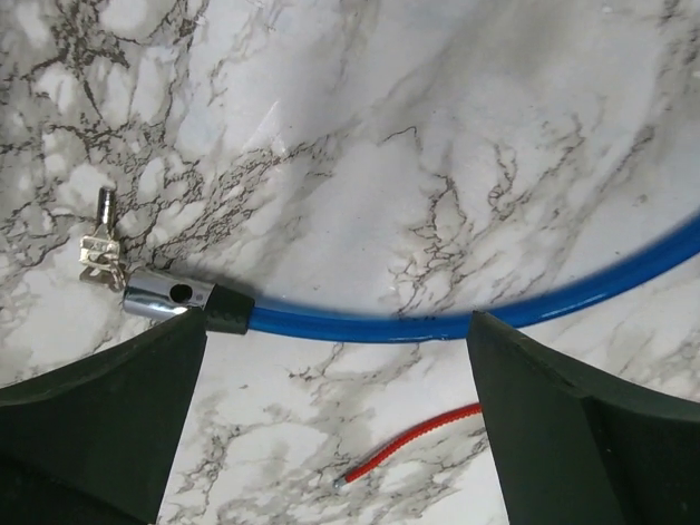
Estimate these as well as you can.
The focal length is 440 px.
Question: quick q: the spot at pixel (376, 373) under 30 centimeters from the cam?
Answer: yes

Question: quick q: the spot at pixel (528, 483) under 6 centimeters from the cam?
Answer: no

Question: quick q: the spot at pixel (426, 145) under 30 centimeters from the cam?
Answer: yes

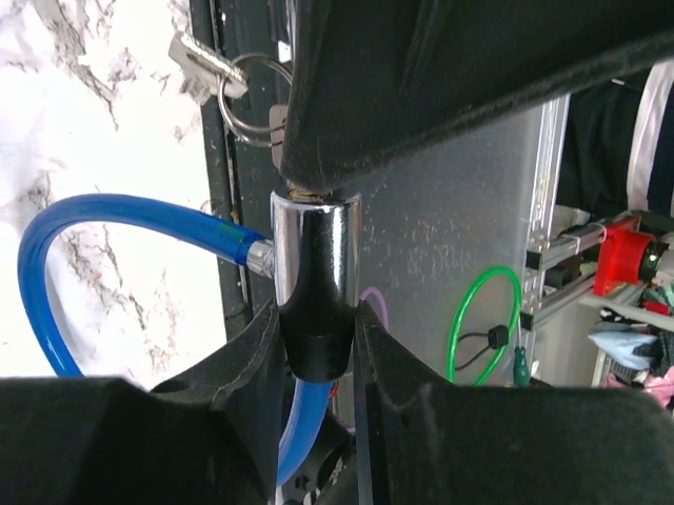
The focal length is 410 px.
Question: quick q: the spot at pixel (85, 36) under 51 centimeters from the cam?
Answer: yes

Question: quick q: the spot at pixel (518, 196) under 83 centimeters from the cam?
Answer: yes

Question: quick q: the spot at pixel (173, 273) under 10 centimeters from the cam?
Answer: no

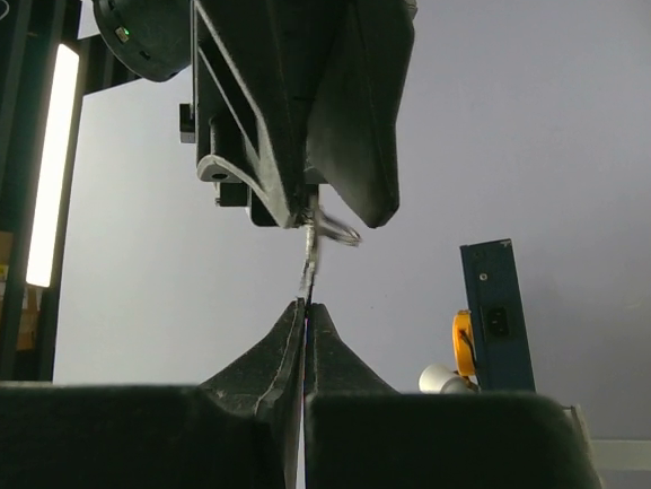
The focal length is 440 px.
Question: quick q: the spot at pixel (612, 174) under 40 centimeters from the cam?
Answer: no

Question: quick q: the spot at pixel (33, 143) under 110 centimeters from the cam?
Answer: no

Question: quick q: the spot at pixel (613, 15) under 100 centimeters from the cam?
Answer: yes

